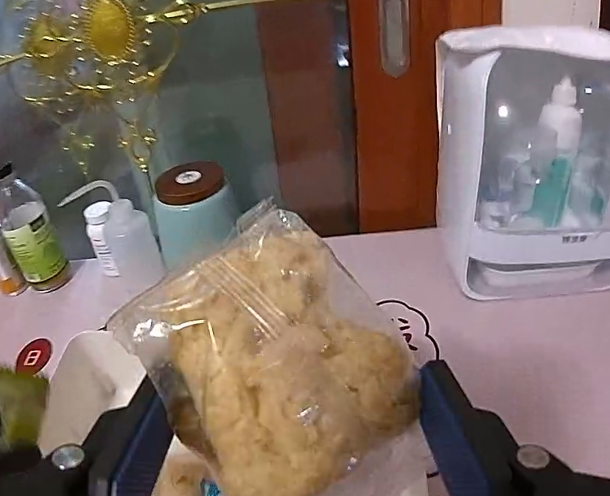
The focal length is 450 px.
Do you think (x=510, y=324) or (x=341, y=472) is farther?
(x=510, y=324)

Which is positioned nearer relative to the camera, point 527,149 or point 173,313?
point 173,313

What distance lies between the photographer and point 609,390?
375 mm

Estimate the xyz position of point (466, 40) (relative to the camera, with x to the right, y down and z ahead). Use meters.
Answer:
(0.150, -0.191, 0.366)

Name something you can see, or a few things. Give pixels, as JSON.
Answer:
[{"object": "clear bag", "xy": [291, 383]}]

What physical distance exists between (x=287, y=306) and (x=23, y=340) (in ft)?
1.82

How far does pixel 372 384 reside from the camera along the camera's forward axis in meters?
0.10

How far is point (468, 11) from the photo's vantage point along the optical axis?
0.46 m

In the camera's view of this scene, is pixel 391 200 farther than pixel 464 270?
Yes

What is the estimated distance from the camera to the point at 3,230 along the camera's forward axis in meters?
0.52

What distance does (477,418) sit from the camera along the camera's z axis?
87 millimetres

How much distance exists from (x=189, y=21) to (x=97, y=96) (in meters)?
0.16

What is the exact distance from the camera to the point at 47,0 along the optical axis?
44.9 cm

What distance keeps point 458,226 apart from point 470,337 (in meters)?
0.12

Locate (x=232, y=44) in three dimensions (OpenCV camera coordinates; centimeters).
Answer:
(-9.0, -25.3, 51.5)

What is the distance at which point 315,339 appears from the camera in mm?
106

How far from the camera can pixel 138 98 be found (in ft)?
1.76

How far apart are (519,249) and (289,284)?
1.273 feet
